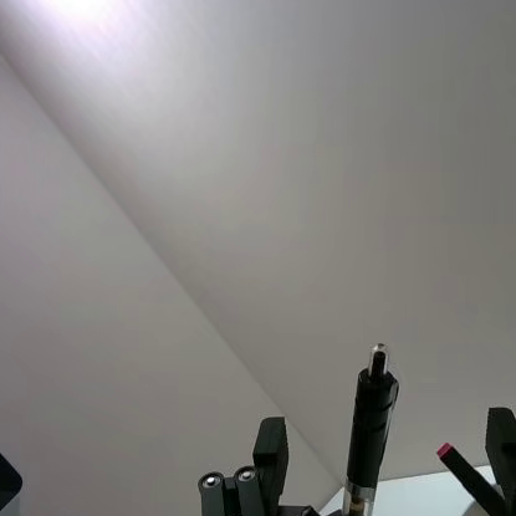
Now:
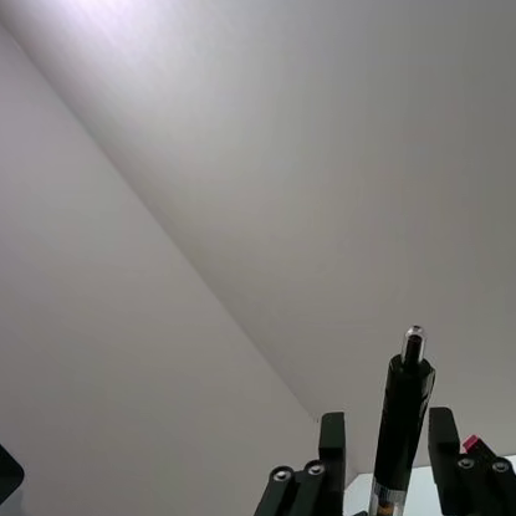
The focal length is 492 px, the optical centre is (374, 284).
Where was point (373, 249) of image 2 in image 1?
[356, 263]
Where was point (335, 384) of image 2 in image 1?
[320, 396]
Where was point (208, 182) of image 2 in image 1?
[195, 198]
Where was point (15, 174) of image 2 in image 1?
[2, 191]
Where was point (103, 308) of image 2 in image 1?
[90, 323]
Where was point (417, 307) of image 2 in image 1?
[398, 320]
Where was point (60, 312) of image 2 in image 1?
[47, 327]
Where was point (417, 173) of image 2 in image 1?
[396, 191]
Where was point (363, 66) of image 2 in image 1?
[344, 91]
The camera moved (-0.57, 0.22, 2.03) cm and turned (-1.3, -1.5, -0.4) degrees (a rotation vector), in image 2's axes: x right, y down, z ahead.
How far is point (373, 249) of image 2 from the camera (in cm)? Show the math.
Same point in image 1: (356, 263)
Lens distortion: small
Corrected for the turn = (356, 263) rotated by (1.3, 1.5, 0.4) degrees = (369, 252)
Parallax in x = 369 - 373 = -4 px, too small to triangulate
Estimated depth: about 58.4 cm
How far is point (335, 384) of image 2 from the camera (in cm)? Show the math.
Same point in image 1: (320, 396)
Lens distortion: small
Corrected for the turn = (320, 396) rotated by (1.3, 1.5, 0.4) degrees = (332, 384)
Parallax in x = 332 - 335 = -3 px, too small to triangulate
Estimated depth: about 84.4 cm
